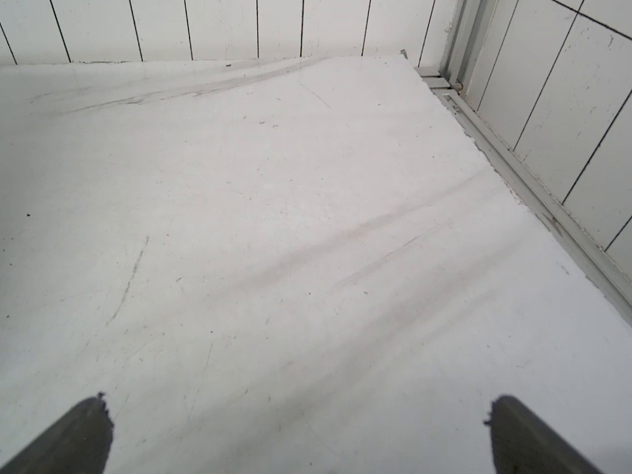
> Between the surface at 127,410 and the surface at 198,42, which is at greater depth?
The surface at 198,42.
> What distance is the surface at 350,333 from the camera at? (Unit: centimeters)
22 centimetres.
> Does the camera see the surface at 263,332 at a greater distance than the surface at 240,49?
No.
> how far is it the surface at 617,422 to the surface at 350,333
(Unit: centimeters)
13 centimetres.
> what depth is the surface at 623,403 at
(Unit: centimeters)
20 centimetres.
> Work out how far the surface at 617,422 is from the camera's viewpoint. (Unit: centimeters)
19 centimetres.
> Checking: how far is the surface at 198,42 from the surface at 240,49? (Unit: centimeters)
5 centimetres.
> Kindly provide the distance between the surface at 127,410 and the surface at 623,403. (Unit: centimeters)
24 centimetres.
